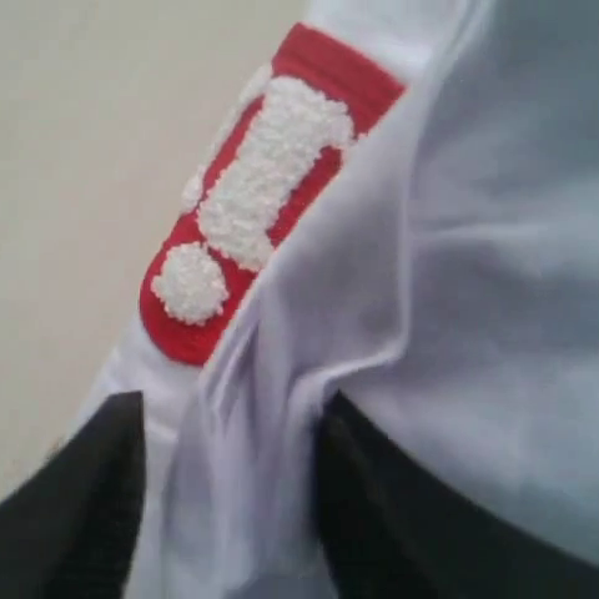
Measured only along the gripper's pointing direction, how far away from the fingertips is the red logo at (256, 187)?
5.3 centimeters.
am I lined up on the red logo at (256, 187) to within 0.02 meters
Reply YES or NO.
NO.
